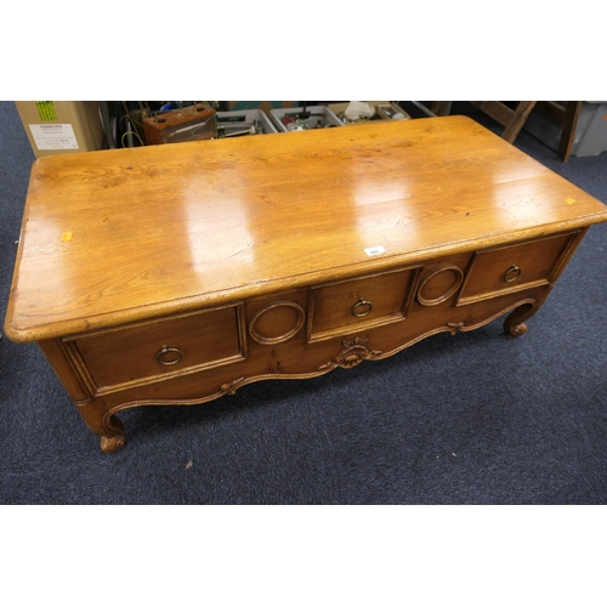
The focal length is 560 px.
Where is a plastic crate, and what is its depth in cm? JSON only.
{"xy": [306, 123], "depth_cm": 234.7}
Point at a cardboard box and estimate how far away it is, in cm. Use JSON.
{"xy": [61, 126], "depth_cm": 188.8}
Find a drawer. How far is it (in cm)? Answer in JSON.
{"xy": [162, 347], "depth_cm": 126.1}
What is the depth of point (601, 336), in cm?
181.7
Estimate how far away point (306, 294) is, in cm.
128.6
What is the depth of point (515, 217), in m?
1.387
